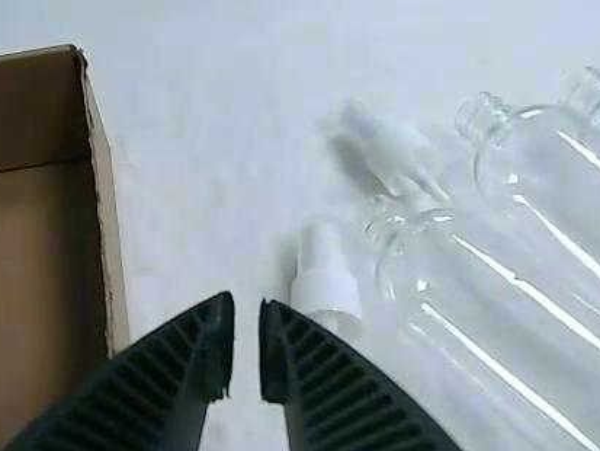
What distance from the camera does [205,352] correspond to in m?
0.121

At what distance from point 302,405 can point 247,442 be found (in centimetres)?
11.3

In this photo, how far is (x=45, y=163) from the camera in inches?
10.97

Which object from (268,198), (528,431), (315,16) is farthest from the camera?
(315,16)

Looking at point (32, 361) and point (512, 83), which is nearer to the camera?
point (32, 361)

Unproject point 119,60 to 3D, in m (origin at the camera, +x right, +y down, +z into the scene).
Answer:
(-0.090, -0.082, 0.323)

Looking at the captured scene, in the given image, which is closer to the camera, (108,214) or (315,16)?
(108,214)

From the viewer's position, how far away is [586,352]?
0.223 metres

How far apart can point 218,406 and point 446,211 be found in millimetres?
111

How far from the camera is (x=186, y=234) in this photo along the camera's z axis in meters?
0.259

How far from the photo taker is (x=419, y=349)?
22.4 centimetres

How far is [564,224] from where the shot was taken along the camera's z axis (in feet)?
0.817

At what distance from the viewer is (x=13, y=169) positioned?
276mm

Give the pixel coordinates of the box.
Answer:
(95, 194)

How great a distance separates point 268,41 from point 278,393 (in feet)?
0.806

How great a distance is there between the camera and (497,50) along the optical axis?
0.323 meters

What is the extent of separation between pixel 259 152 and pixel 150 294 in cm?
8.3

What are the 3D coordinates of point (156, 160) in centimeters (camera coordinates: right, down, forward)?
(-6.3, -2.8, 28.4)
